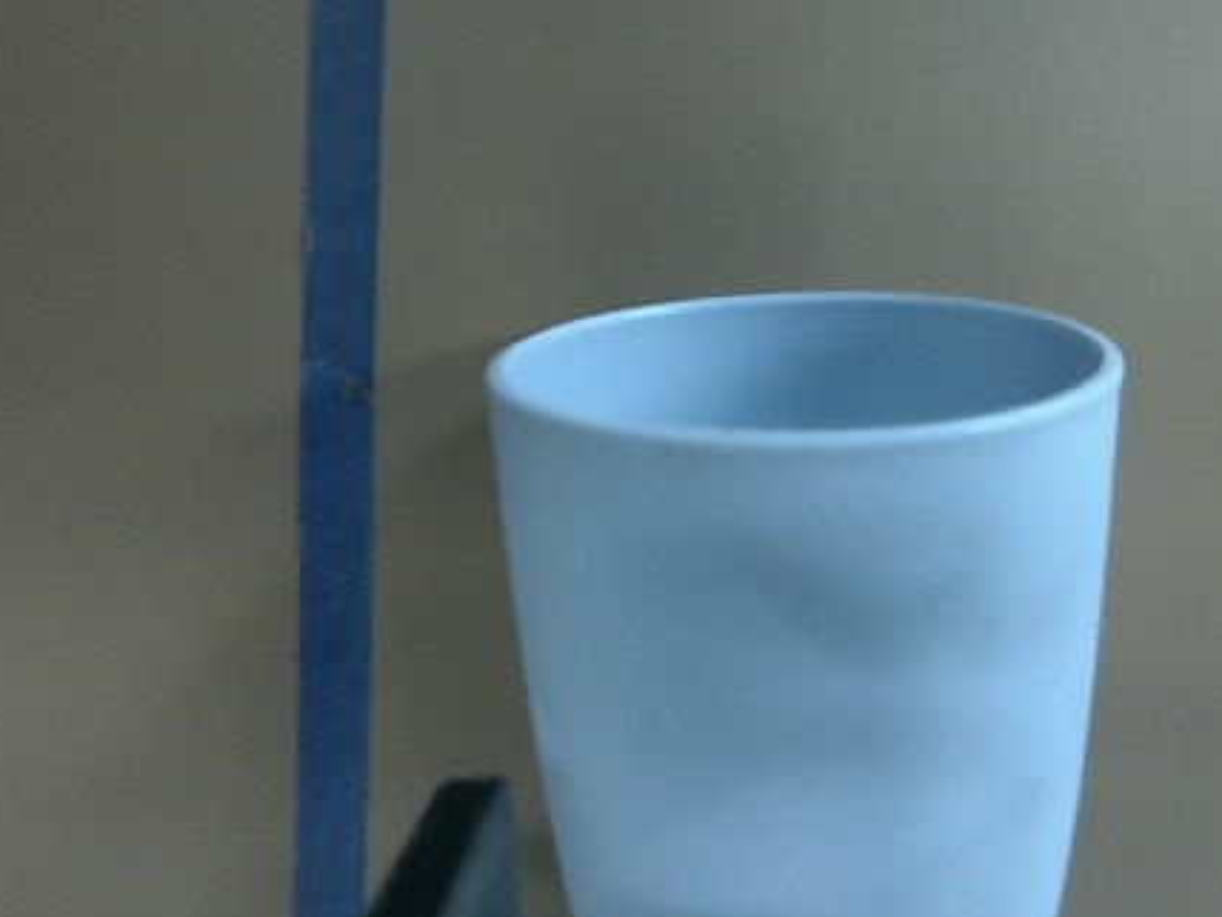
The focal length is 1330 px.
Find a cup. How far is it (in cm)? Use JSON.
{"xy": [806, 518], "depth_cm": 13.9}
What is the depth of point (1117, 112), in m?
0.22
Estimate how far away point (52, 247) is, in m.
0.17
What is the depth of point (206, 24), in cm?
17.6
